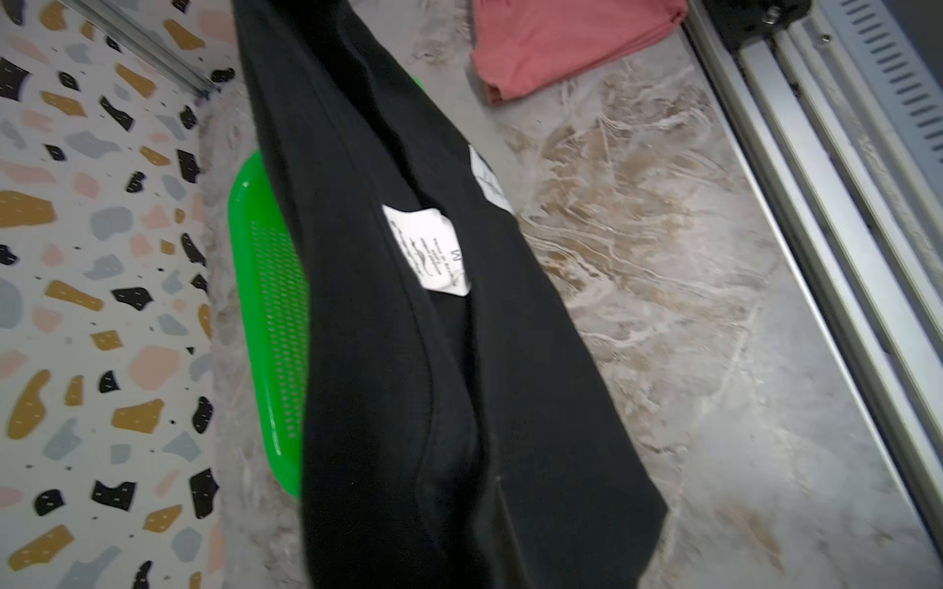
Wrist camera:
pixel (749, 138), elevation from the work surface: 0 millimeters
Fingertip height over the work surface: 263 millimeters
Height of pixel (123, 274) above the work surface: 87 millimeters
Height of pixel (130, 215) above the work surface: 80 millimeters
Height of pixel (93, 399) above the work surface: 112 millimeters
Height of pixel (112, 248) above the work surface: 99 millimeters
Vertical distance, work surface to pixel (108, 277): 102 millimeters
